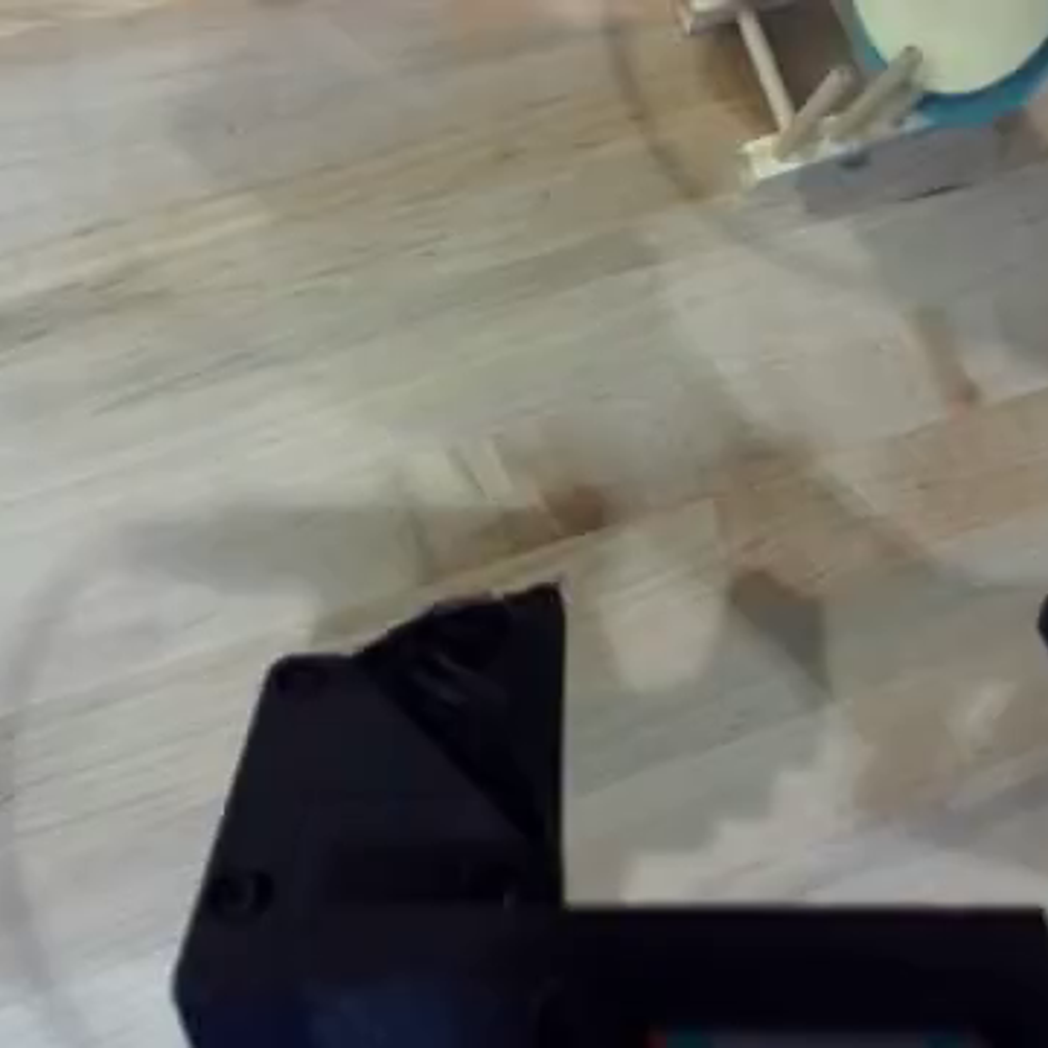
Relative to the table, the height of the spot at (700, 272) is 0.0 cm.
